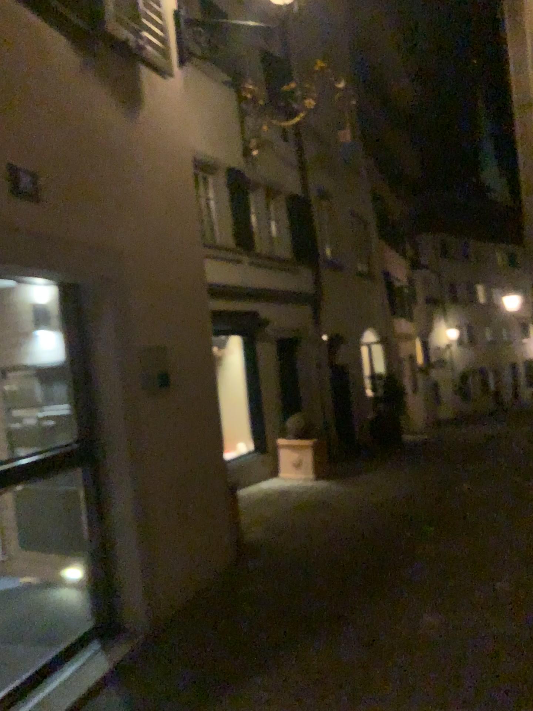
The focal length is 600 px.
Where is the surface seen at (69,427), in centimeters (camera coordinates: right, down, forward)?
(-119, 49, 365)

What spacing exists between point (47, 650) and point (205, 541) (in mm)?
1216

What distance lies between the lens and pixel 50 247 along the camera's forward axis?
2945mm

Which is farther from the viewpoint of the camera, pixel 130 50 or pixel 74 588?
pixel 74 588

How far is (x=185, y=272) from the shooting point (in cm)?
447

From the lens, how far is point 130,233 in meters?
3.71

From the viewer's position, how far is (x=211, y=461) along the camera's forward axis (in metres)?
4.46

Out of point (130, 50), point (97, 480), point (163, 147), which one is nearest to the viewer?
point (97, 480)

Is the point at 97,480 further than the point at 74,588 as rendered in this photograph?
No

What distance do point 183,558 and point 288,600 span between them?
75cm

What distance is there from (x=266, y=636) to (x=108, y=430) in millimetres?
1509

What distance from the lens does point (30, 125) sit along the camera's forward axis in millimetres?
2883

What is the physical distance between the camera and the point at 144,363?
3.72 m

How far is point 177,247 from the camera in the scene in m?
4.36

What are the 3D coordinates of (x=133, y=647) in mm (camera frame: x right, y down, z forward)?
(-742, 1681, 3369)

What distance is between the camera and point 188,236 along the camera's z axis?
459 centimetres

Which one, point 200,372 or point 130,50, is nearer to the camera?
point 130,50

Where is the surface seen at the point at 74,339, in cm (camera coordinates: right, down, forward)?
(-117, -5, 370)

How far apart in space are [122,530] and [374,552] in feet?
7.43

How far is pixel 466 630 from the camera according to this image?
11.1 feet

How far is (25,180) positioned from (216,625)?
2737 millimetres

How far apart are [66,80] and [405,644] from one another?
11.7 ft

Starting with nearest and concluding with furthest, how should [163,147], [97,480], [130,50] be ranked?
[97,480] < [130,50] < [163,147]
